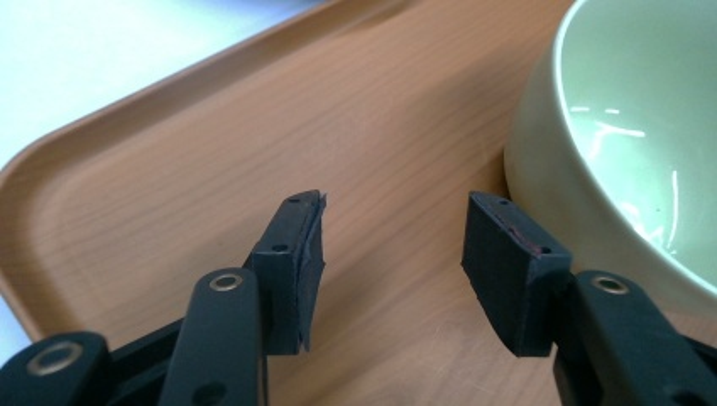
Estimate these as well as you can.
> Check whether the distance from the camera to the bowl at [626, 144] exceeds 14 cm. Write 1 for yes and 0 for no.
1
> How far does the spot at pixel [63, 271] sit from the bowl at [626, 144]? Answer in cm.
23.7
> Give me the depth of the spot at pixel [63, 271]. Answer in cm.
12.1
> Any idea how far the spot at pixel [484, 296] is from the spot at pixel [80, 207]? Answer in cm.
13.7
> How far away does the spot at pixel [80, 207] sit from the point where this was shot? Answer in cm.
12.9
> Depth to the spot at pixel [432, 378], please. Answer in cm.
13.1
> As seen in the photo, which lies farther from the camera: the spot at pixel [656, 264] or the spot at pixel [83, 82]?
spot at pixel [83, 82]
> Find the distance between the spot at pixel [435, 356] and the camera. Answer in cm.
13.4
